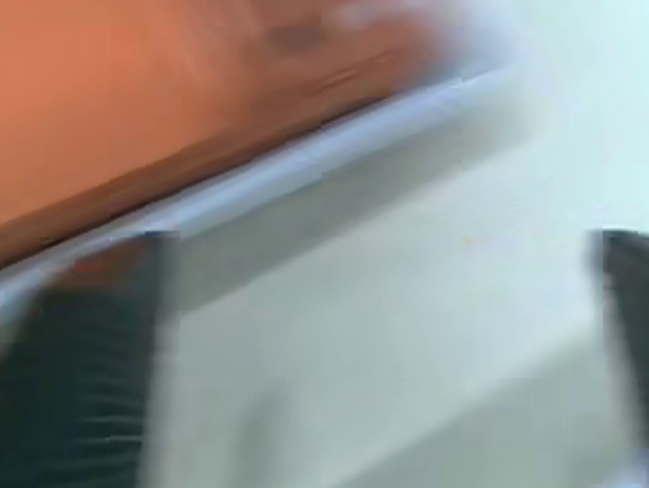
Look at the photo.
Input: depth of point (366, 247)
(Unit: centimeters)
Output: 17.1 centimeters.
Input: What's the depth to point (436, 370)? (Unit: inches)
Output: 6.6 inches.
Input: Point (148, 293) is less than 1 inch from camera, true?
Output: No.
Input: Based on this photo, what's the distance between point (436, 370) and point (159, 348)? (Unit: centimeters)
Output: 8.5 centimeters.
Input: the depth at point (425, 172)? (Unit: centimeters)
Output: 18.1 centimeters.
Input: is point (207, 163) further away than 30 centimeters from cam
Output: No.
